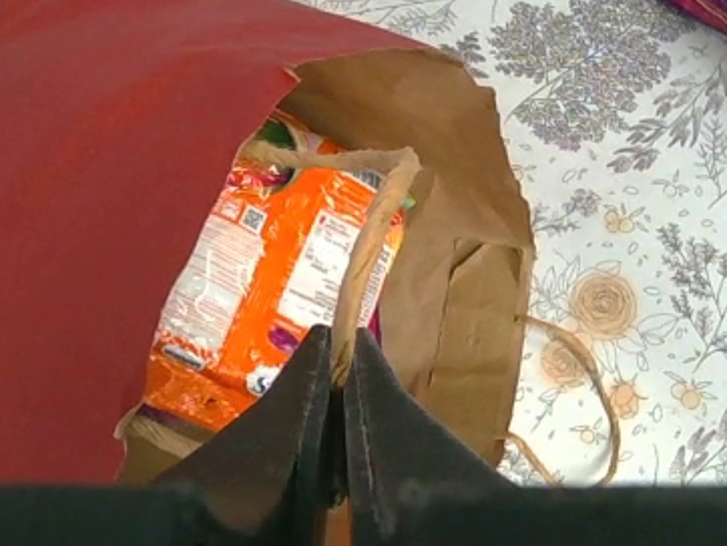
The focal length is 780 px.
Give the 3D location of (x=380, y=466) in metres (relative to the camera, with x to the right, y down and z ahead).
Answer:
(0.002, 0.020, 0.083)

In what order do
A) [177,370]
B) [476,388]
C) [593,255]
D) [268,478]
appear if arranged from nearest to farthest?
1. [268,478]
2. [177,370]
3. [476,388]
4. [593,255]

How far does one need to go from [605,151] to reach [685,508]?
1.562ft

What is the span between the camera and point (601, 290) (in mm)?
462

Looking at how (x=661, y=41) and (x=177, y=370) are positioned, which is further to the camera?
(x=661, y=41)

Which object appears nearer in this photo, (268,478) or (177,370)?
(268,478)

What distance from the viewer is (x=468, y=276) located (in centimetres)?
45.0

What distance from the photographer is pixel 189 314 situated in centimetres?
37.9

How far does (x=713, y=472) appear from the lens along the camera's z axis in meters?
0.440

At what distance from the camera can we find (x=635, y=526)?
0.034m

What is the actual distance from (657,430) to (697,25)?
0.263 m

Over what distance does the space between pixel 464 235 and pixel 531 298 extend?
54 millimetres

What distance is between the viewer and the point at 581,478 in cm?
43.7

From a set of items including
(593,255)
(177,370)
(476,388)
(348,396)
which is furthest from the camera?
(593,255)

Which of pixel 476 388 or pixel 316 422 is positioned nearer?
pixel 316 422

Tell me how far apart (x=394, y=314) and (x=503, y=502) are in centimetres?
41.6

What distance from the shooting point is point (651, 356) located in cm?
45.4

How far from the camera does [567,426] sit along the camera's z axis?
44.4 cm

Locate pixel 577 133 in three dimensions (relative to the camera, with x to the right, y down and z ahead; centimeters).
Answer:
(13.3, -8.7, 48.5)

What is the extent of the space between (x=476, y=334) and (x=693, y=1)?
0.258 m

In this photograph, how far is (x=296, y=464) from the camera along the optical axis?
0.084 m

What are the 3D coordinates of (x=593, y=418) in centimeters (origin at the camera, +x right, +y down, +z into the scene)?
(13.0, 8.2, 44.5)

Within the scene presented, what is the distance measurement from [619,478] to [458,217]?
0.560 ft
